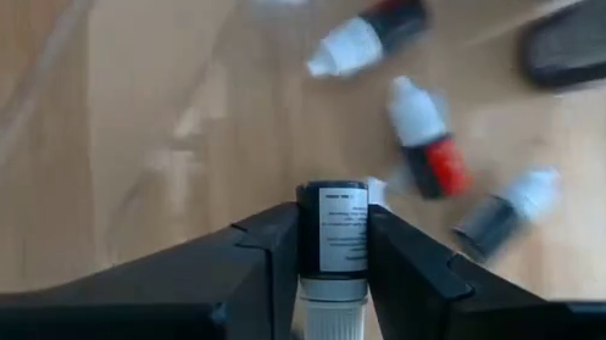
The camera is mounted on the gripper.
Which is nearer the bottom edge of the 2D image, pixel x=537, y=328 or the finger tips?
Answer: Pixel x=537, y=328
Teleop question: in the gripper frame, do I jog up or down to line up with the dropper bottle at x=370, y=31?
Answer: Up
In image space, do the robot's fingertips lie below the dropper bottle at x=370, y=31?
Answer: Yes
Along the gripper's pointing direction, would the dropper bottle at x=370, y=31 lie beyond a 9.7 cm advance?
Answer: No
